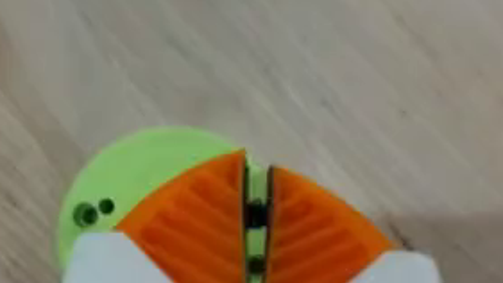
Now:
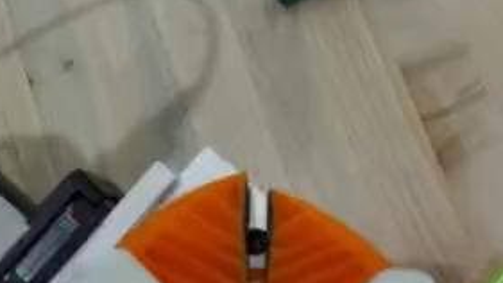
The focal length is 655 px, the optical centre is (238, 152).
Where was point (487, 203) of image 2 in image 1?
[53, 84]
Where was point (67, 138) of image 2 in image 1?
out of view
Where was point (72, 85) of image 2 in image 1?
out of view
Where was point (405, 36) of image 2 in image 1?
out of view
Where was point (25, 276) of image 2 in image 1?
out of view
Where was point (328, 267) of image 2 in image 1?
on the gripper
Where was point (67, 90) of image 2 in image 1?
out of view
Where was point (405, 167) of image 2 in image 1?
out of view
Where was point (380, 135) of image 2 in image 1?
out of view
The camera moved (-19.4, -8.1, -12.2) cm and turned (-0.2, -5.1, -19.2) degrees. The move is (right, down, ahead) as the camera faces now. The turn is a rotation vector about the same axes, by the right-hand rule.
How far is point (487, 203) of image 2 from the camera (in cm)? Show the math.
Match in image 1: (53, 84)
Lens distortion: small
With the camera's turn undone = (53, 84) rotated by (0.2, 5.1, 19.2) degrees = (146, 37)
Shift in x = 146 - 487 = -341 px
Pixels from centre = 146 - 238 = -92 px
Depth = (focal length * move right - pixels from centre * move ahead) / shift = (655 * (-19.4) - (-92) * (-12.2)) / (-341) = (-12707 - 1122.4) / (-341) = -13829.4 / (-341) = 40.6 cm
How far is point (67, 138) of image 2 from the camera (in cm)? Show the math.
Match in image 1: out of view, so can't triangulate
Estimated depth ≈ 42.1 cm
